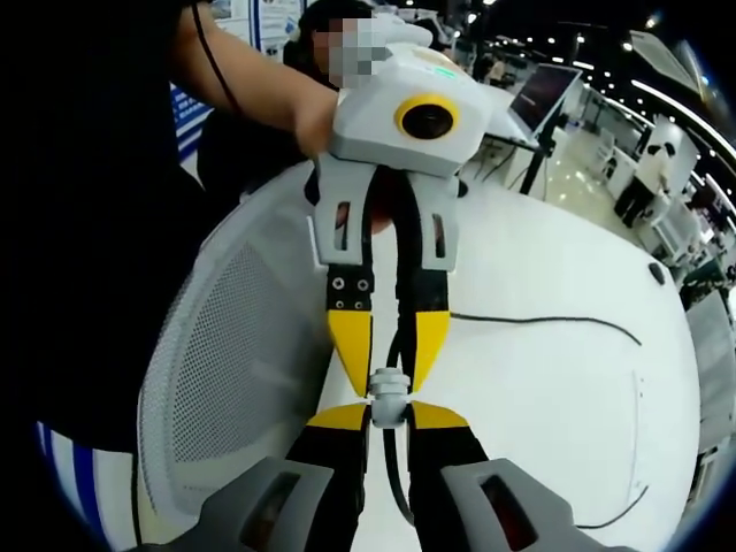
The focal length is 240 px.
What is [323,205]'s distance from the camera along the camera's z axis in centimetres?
11.8

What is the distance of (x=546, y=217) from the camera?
481 millimetres

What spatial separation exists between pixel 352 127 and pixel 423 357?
4.67 inches

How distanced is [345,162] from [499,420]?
0.32 meters

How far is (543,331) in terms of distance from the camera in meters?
0.32

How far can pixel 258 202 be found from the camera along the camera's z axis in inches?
9.41

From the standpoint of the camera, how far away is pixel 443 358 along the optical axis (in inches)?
11.60

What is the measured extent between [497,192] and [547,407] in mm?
485

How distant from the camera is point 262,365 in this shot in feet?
0.78

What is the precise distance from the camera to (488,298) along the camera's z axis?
0.35 m

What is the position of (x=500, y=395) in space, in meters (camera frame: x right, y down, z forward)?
(0.158, 0.141, 0.265)

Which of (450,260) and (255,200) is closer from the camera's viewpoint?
(450,260)

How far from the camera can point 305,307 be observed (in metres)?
0.30

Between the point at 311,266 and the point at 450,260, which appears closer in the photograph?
the point at 450,260

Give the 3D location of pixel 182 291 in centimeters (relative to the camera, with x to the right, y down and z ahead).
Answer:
(-17.9, 0.5, 16.9)

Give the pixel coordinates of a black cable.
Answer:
[392, 466]

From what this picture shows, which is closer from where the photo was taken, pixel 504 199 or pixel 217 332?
pixel 217 332

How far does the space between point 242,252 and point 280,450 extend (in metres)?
0.23
